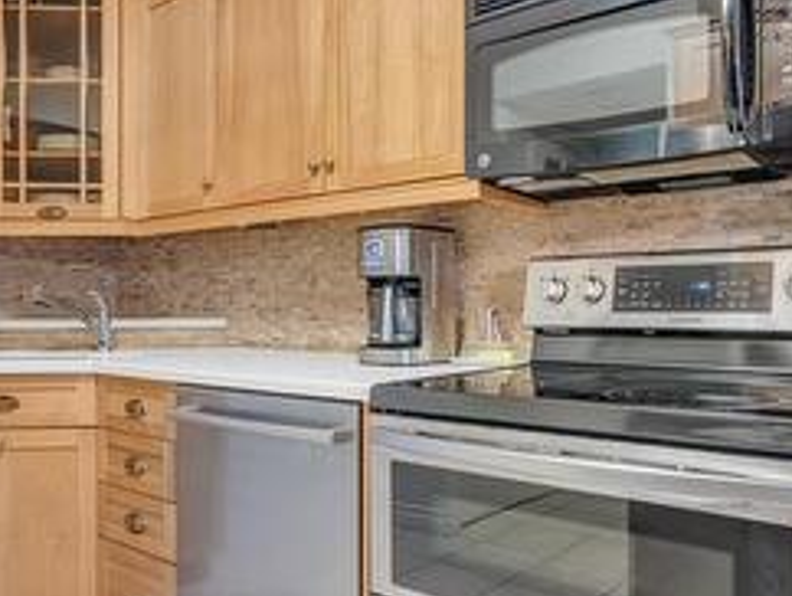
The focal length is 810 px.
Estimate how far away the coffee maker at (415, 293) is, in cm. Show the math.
Edges: (408, 222), (408, 365)
Real size ≈ 37.5 cm
Size in the image = 365 − 222 = 143 px
Depth = focal length × real size ÷ size in the image = 810 × 37.5 ÷ 143 = 212.4 cm
